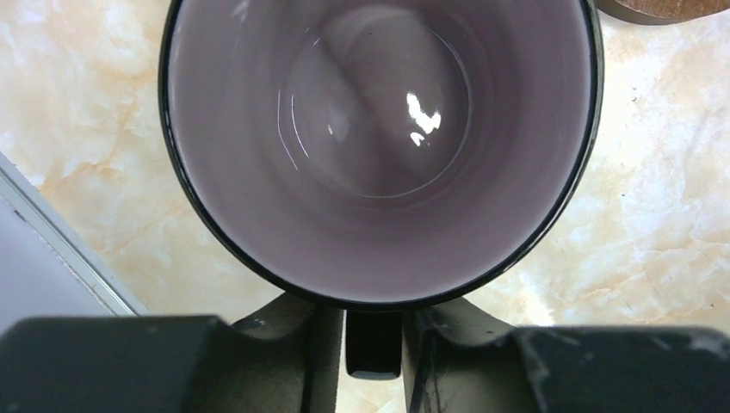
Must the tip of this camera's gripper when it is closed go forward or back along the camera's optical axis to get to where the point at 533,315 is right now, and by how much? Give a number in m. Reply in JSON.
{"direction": "forward", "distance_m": 0.046}

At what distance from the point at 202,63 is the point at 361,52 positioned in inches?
2.54

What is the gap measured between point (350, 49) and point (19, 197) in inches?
8.53

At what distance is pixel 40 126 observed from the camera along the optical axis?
167 millimetres

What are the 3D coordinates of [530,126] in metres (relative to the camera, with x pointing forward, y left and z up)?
(0.090, -0.039, 0.020)

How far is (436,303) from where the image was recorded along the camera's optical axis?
0.262 ft

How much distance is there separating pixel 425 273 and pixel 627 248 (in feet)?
0.50

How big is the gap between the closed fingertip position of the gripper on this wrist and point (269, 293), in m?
0.07

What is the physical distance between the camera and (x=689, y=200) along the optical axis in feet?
0.58

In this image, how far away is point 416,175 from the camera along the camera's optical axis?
13.9 centimetres

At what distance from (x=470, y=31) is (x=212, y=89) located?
2.99 inches

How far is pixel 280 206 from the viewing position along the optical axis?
105 mm

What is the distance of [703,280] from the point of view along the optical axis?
189 mm

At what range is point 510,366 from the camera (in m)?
0.04

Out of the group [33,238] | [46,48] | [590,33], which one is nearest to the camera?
[590,33]

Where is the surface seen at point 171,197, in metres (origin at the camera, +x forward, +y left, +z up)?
(0.177, 0.095, 0.004)

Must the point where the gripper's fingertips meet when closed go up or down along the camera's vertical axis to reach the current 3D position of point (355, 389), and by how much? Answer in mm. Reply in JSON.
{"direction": "down", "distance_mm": 83}

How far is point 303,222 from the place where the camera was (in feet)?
0.35

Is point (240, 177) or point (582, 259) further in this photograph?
point (582, 259)

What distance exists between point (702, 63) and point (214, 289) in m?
0.25

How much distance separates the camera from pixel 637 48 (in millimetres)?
159

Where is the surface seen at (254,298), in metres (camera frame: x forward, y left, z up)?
(0.191, 0.060, -0.047)

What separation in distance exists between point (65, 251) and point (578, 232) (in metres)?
0.29

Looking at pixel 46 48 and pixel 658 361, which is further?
pixel 46 48

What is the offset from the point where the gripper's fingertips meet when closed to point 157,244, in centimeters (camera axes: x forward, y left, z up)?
(3.4, 10.6, 0.0)

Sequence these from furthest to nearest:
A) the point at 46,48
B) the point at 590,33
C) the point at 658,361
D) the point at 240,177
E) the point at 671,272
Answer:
the point at 671,272
the point at 46,48
the point at 240,177
the point at 590,33
the point at 658,361
